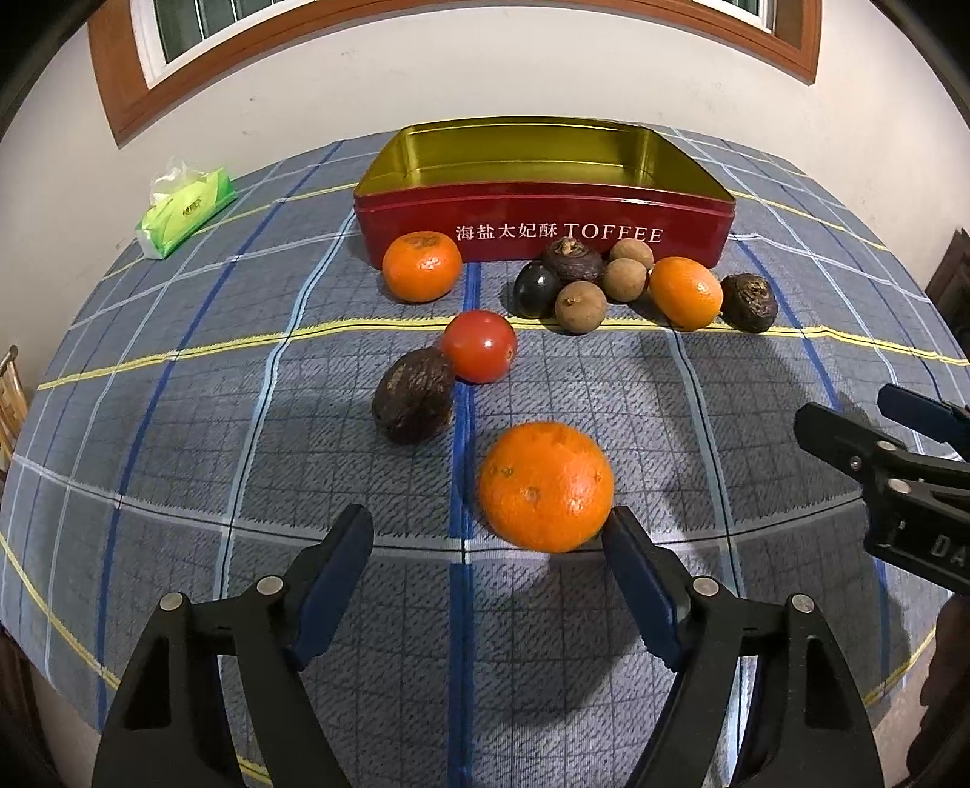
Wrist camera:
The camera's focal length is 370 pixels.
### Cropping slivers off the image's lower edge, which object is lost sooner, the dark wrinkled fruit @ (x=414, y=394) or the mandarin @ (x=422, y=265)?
the dark wrinkled fruit

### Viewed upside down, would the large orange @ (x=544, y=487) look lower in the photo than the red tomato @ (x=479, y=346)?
no

